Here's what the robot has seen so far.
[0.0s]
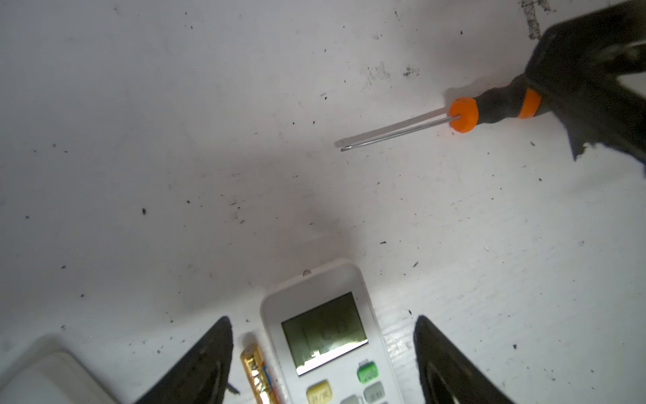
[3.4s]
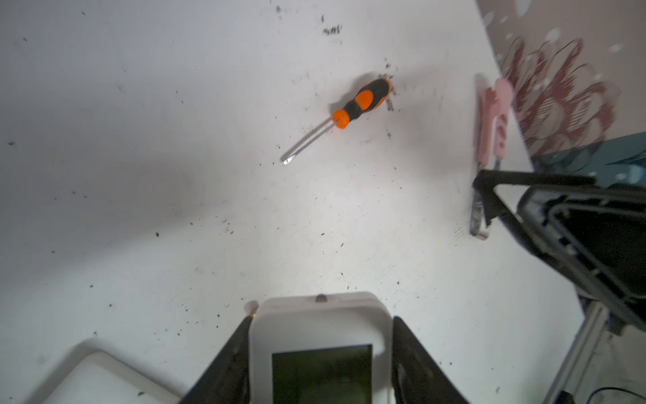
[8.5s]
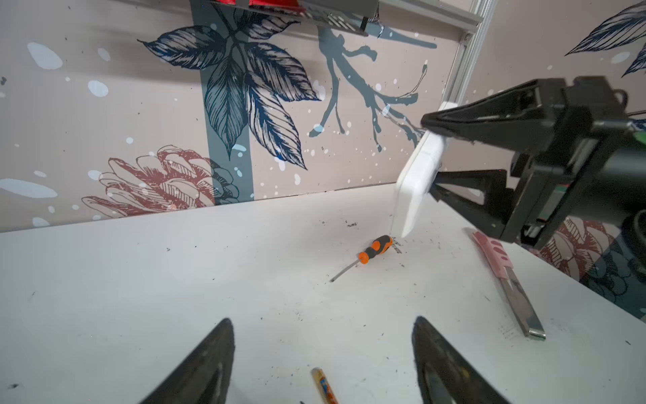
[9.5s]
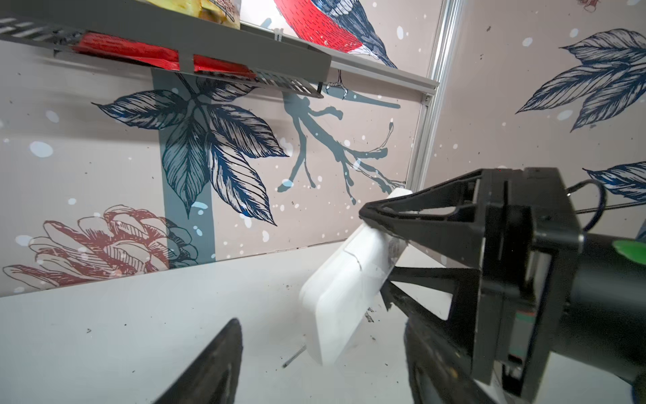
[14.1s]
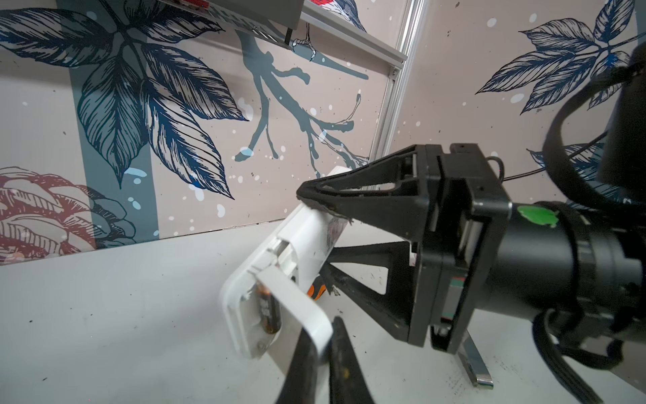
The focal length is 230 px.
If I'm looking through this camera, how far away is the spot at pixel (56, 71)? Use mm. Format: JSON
{"value_mm": 303}

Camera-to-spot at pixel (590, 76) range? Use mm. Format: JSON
{"value_mm": 375}

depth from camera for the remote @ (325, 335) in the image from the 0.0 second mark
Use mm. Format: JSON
{"value_mm": 115}

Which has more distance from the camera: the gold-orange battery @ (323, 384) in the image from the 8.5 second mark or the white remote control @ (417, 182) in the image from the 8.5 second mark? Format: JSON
{"value": "gold-orange battery"}

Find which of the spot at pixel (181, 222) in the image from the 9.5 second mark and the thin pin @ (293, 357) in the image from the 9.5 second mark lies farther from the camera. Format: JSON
{"value": "spot at pixel (181, 222) in the image from the 9.5 second mark"}

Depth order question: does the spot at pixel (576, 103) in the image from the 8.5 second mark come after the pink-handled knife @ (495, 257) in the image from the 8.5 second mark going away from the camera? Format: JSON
{"value": false}

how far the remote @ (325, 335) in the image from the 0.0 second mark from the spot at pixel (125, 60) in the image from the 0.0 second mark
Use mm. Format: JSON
{"value_mm": 175}

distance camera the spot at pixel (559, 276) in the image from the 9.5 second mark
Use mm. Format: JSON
{"value_mm": 85}

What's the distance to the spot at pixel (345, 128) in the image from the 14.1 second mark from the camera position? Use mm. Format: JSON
{"value_mm": 633}

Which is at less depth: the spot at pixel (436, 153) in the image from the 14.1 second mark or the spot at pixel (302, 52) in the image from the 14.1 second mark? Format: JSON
{"value": "spot at pixel (436, 153) in the image from the 14.1 second mark"}

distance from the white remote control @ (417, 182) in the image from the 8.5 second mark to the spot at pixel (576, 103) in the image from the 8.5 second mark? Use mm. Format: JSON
{"value_mm": 97}

